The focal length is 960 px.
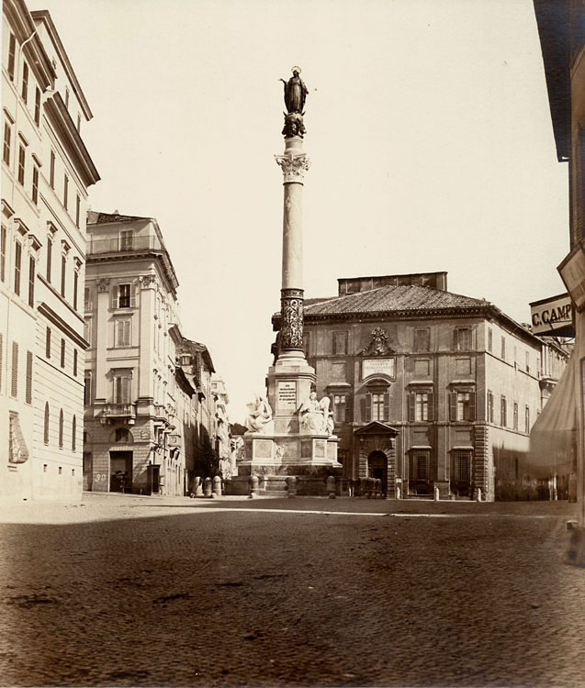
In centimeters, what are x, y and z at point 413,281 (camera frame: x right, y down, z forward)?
(831, -431, 6588)

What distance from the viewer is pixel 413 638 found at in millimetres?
6391

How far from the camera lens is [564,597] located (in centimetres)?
780

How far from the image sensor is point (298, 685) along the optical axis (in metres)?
5.32

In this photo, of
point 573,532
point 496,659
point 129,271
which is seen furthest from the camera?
point 129,271

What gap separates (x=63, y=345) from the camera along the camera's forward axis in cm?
3181

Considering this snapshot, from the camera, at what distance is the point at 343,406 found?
2351 inches

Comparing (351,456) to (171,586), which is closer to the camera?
(171,586)

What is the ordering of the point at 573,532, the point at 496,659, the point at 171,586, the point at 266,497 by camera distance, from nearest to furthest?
1. the point at 496,659
2. the point at 171,586
3. the point at 573,532
4. the point at 266,497

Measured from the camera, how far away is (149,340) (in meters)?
46.9

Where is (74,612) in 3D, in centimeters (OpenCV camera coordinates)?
(-164, 202, 724)

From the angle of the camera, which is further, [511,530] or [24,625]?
[511,530]

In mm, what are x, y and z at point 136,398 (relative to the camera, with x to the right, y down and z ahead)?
(-7633, 2672, 46969)

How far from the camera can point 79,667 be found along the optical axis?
5.69 metres

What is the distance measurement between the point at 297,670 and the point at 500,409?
5613 cm

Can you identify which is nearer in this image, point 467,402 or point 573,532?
point 573,532

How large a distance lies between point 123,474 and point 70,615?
40.0 metres

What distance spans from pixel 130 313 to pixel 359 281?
970 inches

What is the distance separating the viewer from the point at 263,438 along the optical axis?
35625 millimetres

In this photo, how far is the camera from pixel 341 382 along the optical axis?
6022 cm

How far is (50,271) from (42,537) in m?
18.4

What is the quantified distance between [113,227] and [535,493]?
32875mm

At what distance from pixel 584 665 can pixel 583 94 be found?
8.87 metres
